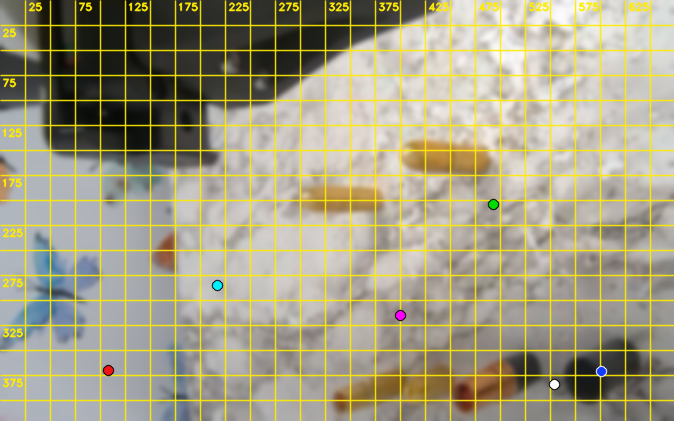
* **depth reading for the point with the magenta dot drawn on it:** 38 cm
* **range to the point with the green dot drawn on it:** 31 cm
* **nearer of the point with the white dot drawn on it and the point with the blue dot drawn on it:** The point with the blue dot drawn on it
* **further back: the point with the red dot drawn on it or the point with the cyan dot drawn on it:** The point with the red dot drawn on it
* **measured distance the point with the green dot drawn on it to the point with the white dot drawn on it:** 11 cm
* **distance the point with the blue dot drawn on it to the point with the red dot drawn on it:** 69 cm
